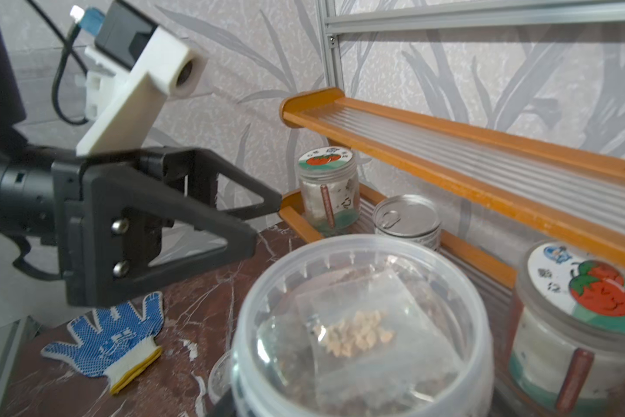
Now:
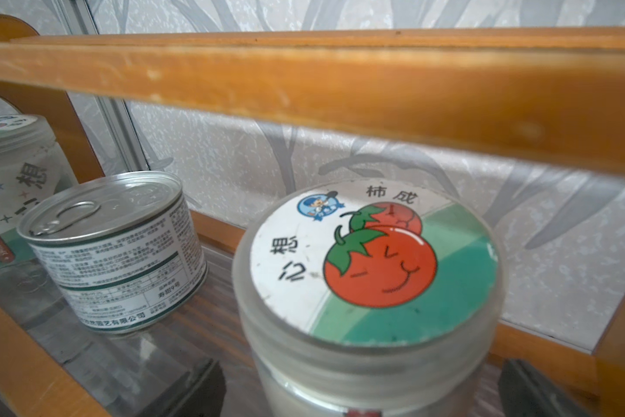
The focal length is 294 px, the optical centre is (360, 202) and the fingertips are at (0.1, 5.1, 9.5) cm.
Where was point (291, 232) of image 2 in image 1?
[546, 267]
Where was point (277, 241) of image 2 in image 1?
[540, 271]
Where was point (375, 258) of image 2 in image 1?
[596, 292]
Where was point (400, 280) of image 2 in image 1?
[612, 306]
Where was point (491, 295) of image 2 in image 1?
out of view
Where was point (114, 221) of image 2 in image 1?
[412, 226]
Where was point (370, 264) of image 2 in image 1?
[594, 294]
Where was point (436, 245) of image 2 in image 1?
out of view
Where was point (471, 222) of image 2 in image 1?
out of view
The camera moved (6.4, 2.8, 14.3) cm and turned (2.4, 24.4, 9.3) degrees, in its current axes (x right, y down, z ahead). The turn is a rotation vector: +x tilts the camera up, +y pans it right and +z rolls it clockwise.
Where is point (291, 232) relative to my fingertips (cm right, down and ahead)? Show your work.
Match in image 1: (546, 267)
Lens distortion: small
Corrected for the turn = (546, 267) rotated by (-2.4, -24.4, -9.3) degrees = (409, 252)
Disparity in x = 409 - 291 = 118 px
Pixels from centre = 409 - 360 = 49 px
Depth = (focal length × move right - pixels from centre × move ahead) / disparity = (294 × 6.4 - 49 × 14.3) / 118 = (1881.6 - 700.7) / 118 = 1180.9 / 118 = 10.0 cm
Right of the camera = (x - centre x) × depth / focal length = (291 - 360) × 10.0 / 294 = -2.3 cm
Down from the camera = (y - centre y) × depth / focal length = (232 - 202) × 10.0 / 294 = 1.0 cm
Offset = (right, down, depth) - fingertips = (-2.3, 1.0, 10.0) - (0.1, 5.1, 9.5) = (-2.4, -4.1, 0.5) cm
Would the fingertips close on that exact spot? no
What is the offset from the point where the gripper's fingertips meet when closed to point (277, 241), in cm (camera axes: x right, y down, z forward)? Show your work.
Match in image 1: (540, 271)
Lens distortion: small
Corrected for the turn = (540, 271) rotated by (-2.4, -24.4, -9.3) degrees = (406, 256)
Disparity in x = 406 - 277 = 129 px
Pixels from centre = 406 - 360 = 46 px
Depth = (focal length × move right - pixels from centre × move ahead) / disparity = (294 × 6.4 - 46 × 14.3) / 129 = (1881.6 - 657.8) / 129 = 1223.8 / 129 = 9.5 cm
Right of the camera = (x - centre x) × depth / focal length = (277 - 360) × 9.5 / 294 = -2.7 cm
Down from the camera = (y - centre y) × depth / focal length = (241 - 202) × 9.5 / 294 = 1.3 cm
Offset = (right, down, depth) - fingertips = (-2.7, 1.3, 9.5) - (0.1, 5.1, 9.5) = (-2.8, -3.8, 0.0) cm
Would the fingertips close on that exact spot? no
